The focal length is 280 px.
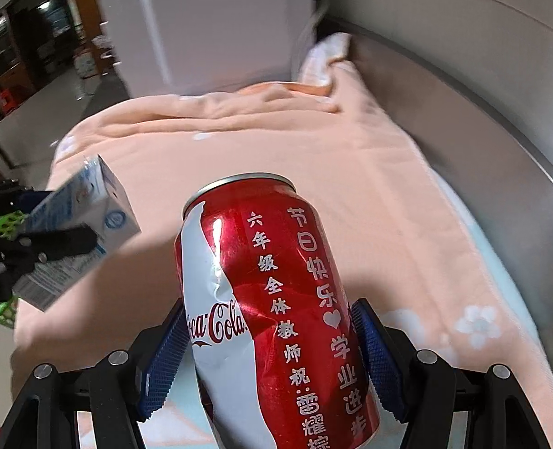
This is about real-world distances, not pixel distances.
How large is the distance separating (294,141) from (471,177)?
8.43 inches

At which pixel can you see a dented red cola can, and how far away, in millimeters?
[276,322], 76 millimeters

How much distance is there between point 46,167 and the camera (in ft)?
5.33

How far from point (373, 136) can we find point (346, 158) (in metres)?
0.04

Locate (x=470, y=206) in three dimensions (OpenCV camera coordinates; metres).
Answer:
(0.203, -0.020, 0.241)

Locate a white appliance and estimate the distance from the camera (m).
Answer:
[217, 22], 0.303 m

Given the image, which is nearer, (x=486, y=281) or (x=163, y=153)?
(x=486, y=281)

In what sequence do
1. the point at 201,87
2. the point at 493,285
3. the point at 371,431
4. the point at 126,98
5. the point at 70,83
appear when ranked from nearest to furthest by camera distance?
the point at 371,431
the point at 493,285
the point at 201,87
the point at 126,98
the point at 70,83

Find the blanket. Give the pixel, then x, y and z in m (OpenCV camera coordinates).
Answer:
(271, 140), at (-0.006, -0.106, 0.344)

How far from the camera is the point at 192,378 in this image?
0.606 ft

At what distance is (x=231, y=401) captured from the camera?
0.07 metres

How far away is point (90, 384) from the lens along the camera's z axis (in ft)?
0.17

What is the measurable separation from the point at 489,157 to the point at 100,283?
1.287 ft

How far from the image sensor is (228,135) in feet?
1.17

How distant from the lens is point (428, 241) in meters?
0.23

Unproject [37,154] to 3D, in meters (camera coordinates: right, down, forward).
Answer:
(-2.137, -0.648, 1.764)

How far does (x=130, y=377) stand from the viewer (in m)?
0.06

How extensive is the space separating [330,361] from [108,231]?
14.5 centimetres

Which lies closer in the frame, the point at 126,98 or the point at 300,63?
the point at 300,63

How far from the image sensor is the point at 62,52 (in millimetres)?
3278
